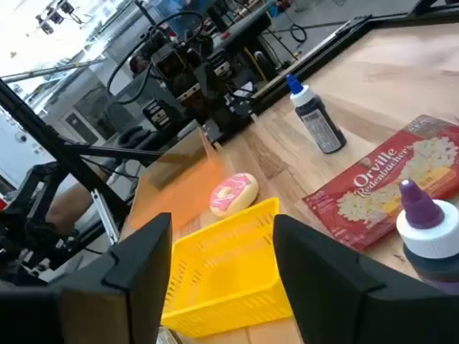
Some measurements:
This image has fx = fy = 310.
**Question:** If the red snack packet at (439,153) drifted to the right in the image, would it gain clearance from the bottle at (329,138)?
Options: yes | no
**Answer:** yes

**Question:** To get the red snack packet at (439,153) sharp after focusing on the donut, would the focus have to move farther out?
Options: yes | no
**Answer:** no

**Question:** Numbering the items starting from the image's right edge, which gets number 1, the bottle at (329,138) or the donut?
Options: the bottle | the donut
**Answer:** the bottle

**Question:** If the camera may only move in a straight line, which of the red snack packet at (439,153) or the donut is the longer trip to bump?
Options: the red snack packet | the donut
**Answer:** the donut

**Question:** Suppose the donut leans over sideways onto the red snack packet at (439,153). Which side of the donut should be propped, left or right, camera's view?
Options: left | right
**Answer:** right

